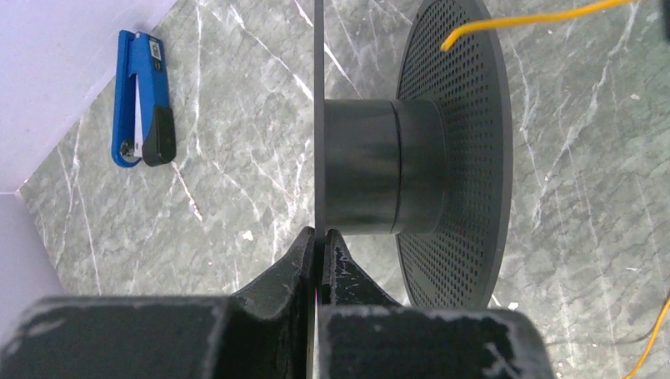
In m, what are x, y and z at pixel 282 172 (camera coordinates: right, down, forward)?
(-0.053, -0.018, 0.366)

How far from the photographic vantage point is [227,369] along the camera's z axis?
34mm

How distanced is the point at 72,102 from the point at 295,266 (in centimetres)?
51.5

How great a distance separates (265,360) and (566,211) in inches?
11.35

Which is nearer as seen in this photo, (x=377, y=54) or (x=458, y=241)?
(x=458, y=241)

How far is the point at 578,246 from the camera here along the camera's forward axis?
0.268 metres

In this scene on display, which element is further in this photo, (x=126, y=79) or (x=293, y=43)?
(x=126, y=79)

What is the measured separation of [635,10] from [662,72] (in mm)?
48

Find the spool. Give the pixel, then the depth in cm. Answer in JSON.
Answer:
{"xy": [378, 168], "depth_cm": 18.4}

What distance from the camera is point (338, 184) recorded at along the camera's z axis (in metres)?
0.184

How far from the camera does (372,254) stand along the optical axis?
1.090 feet

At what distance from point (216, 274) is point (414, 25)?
32.9cm

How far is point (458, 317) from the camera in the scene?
3.3 cm

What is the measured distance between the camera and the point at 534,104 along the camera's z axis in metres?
0.275

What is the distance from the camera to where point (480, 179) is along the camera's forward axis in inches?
5.68

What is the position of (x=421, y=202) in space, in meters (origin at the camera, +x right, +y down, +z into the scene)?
(0.045, 0.007, 0.187)

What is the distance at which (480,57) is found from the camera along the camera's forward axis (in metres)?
0.140

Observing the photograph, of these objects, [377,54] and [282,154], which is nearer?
[377,54]
